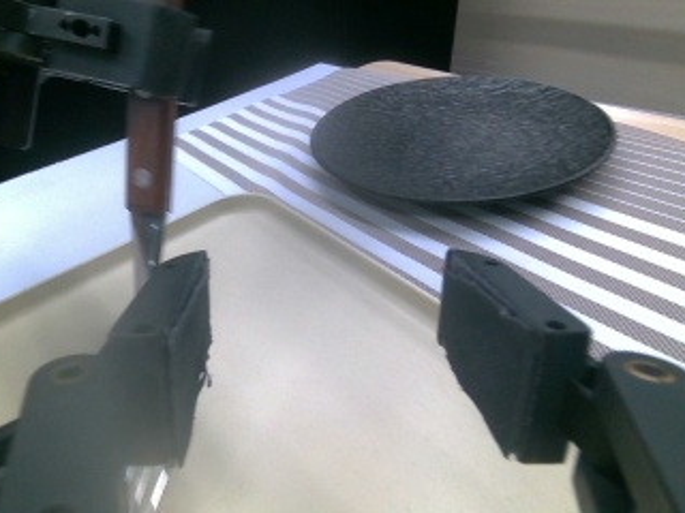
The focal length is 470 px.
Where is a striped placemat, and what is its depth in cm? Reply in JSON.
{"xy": [623, 244], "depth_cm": 24.9}
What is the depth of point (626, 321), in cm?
21.1
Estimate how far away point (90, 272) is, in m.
0.289
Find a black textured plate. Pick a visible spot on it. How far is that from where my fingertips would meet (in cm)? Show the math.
Where the fingertips would meet: pixel (320, 283), depth: about 11.2 cm
Black textured plate: pixel (465, 140), depth: about 35.4 cm
Forward = object depth - fingertip depth = 35.4 - 11.2 = 24.2 cm
Right of the fingertips: about 12.9 cm
Down from the fingertips: about -9.5 cm
Straight-line distance = sqrt(forward^2 + right^2 + down^2) = sqrt(24.2^2 + 12.9^2 + (-9.5)^2) = 29.0 cm
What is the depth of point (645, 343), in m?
0.200
